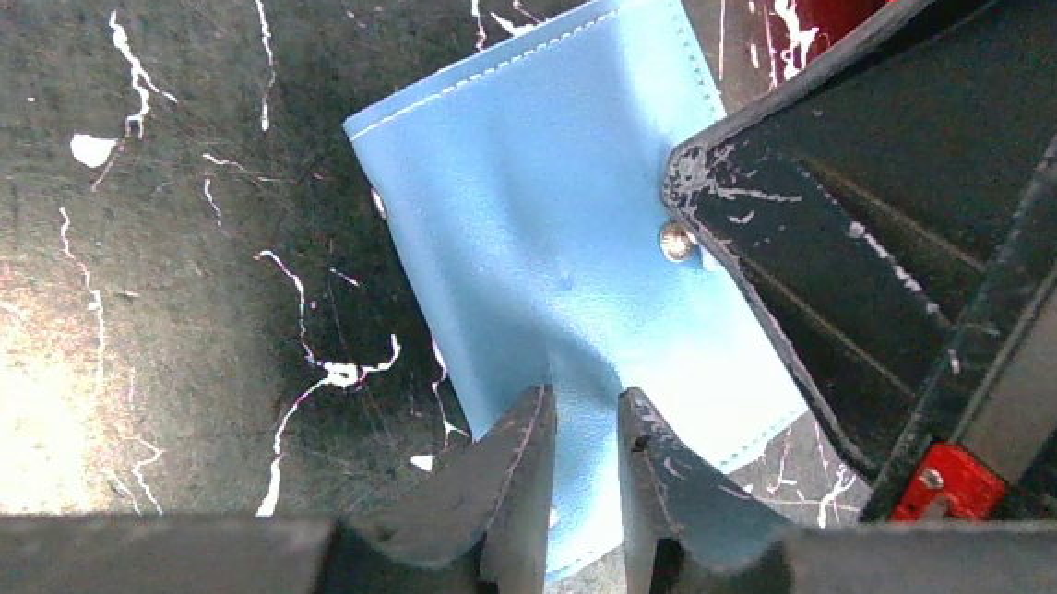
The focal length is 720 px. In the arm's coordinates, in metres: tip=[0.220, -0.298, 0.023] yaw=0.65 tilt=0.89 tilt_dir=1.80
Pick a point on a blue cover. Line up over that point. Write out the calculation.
Blue cover: pixel (513, 165)
Where the gripper would land: (583, 404)
Offset right in the image ≈ -0.016 m
Offset up in the image ≈ 0.047 m
Image right, in the arm's axes = (cos(yaw), sin(yaw)) = (cos(0.65), sin(0.65)) = (0.796, 0.605)
Image up, in the arm's axes = (-sin(yaw), cos(yaw)) = (-0.605, 0.796)
Move = offset right × image right + offset up × image up = -0.016 × (0.796, 0.605) + 0.047 × (-0.605, 0.796) = (-0.041, 0.028) m
Goal = tip + move = (0.220, -0.298) + (-0.041, 0.028) = (0.179, -0.270) m
Length of the move = √((-0.041)² + 0.028²) = 0.050 m
Already lined up (within 0.02 m)? 0.050 ≥ 0.02, so no
